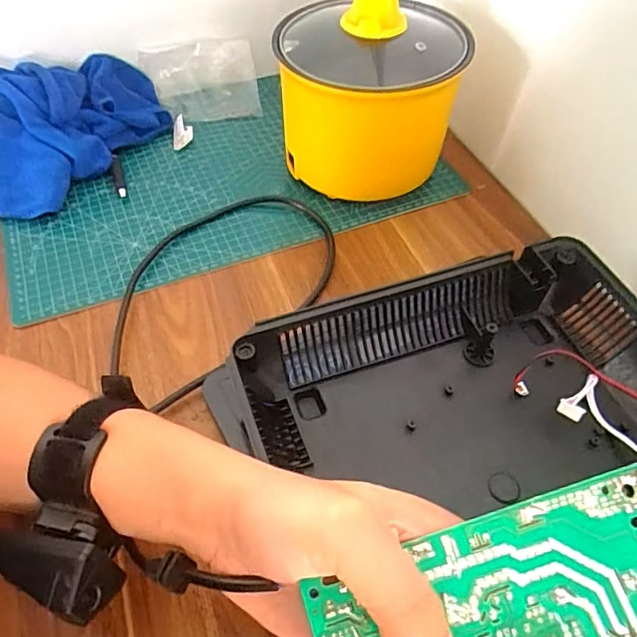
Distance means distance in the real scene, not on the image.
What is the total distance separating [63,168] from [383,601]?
0.512 meters

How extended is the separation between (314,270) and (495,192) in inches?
8.63

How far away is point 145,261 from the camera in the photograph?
47.3 cm

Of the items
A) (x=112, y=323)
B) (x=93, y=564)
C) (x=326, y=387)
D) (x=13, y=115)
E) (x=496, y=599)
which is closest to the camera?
(x=496, y=599)

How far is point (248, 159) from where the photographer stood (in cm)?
57.9

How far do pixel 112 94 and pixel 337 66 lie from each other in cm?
25.4

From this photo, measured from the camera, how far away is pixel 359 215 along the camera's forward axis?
52.0 centimetres

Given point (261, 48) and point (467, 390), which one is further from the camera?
point (261, 48)

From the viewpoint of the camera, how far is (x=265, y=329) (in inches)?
13.53

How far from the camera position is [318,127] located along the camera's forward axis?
0.463m

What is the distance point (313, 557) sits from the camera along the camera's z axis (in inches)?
6.99

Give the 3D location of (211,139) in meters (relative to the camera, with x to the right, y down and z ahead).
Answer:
(-0.127, -0.211, 0.614)

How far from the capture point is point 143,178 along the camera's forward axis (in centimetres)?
55.7

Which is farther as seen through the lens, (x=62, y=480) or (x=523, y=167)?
(x=523, y=167)

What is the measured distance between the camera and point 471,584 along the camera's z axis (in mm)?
191

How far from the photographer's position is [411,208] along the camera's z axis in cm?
52.9

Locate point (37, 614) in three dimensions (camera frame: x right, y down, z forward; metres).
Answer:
(-0.165, 0.174, 0.292)

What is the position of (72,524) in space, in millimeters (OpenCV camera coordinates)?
(-124, 104, 252)

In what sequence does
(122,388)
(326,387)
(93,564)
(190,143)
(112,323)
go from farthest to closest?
1. (190,143)
2. (112,323)
3. (326,387)
4. (122,388)
5. (93,564)

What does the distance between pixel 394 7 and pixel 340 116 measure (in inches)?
3.76

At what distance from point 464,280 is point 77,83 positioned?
462 mm

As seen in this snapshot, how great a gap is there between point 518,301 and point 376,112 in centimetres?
19.1
